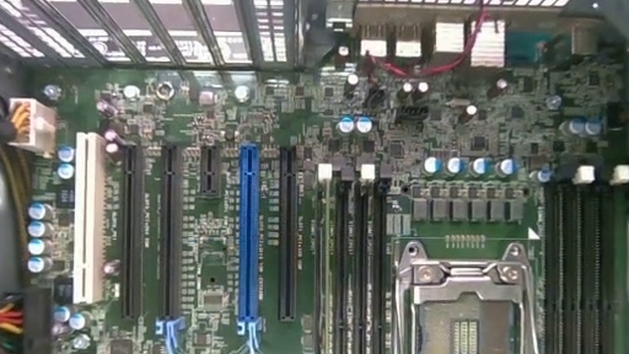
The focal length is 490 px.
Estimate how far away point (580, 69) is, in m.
0.269
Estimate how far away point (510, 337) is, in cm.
26.1
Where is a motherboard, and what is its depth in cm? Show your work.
Position in the image: (331, 240)
Edges: (55, 299), (622, 284)
Span in pixels = sqrt((622 - 55)^2 + (299 - 284)^2) = 567 px
Physical span ≈ 30.6 cm
Distance from the camera = focal length * physical span / span in pixels = 490 * 30.6 / 567 = 26.4 cm
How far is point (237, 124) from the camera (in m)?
0.261
